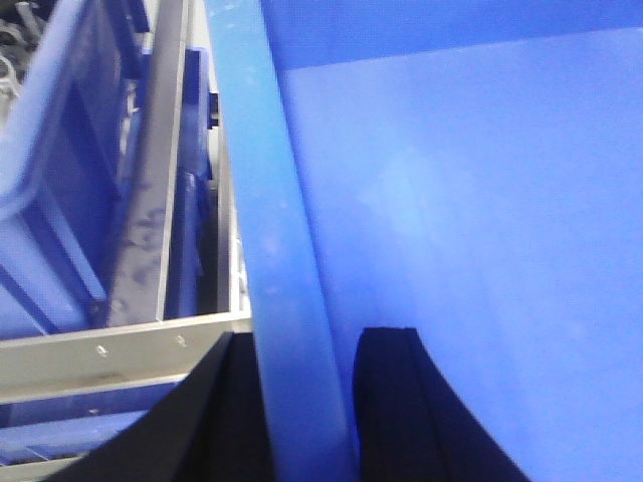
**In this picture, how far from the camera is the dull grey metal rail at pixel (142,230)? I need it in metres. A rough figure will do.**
0.40 metres

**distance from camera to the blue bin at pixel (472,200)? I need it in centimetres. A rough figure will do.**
29 centimetres

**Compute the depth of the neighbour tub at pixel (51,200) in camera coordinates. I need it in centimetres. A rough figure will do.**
29 centimetres

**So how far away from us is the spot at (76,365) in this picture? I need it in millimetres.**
358 millimetres

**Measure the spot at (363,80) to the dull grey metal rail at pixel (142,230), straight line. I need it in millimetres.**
213 millimetres

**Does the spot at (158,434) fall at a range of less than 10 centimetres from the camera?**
Yes

